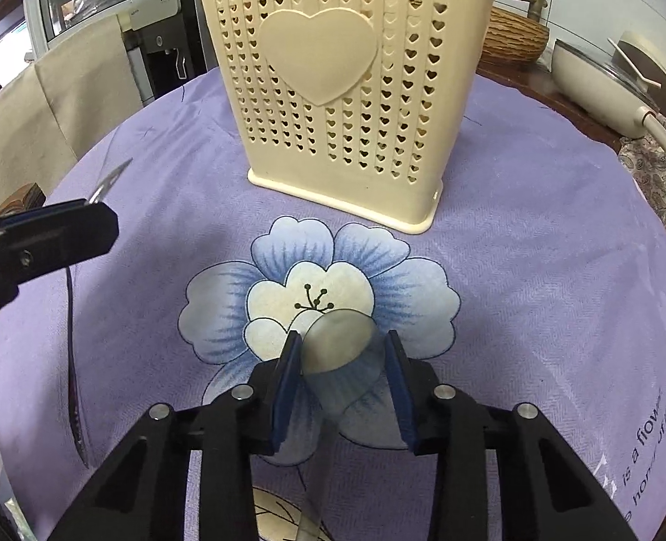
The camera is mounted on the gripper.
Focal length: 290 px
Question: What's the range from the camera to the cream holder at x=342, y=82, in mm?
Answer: Roughly 105 millimetres.

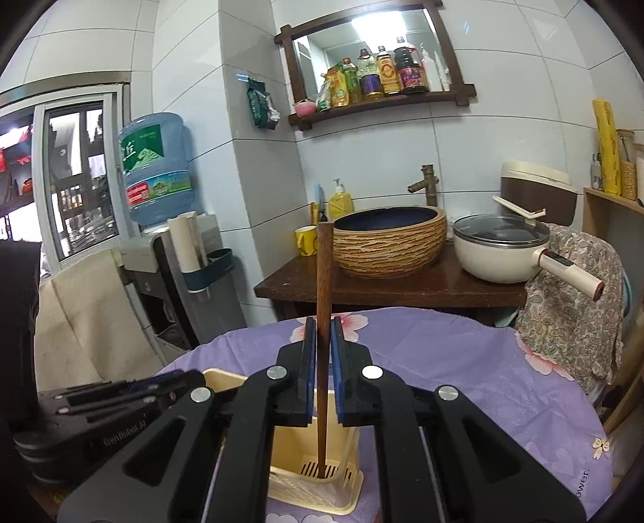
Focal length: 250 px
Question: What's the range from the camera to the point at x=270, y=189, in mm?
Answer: Roughly 883 millimetres.

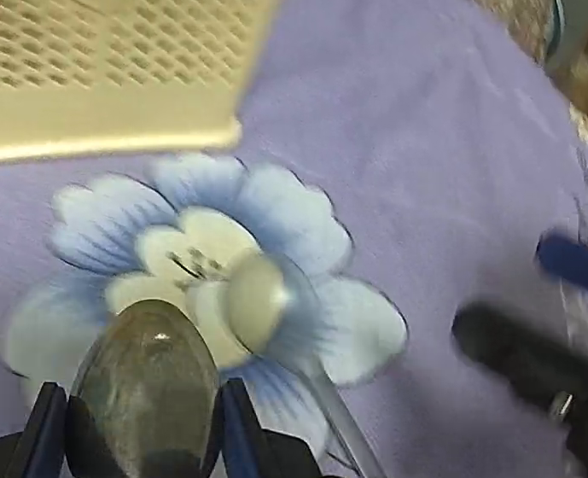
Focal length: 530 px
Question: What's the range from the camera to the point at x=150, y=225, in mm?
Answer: Roughly 192 millimetres.

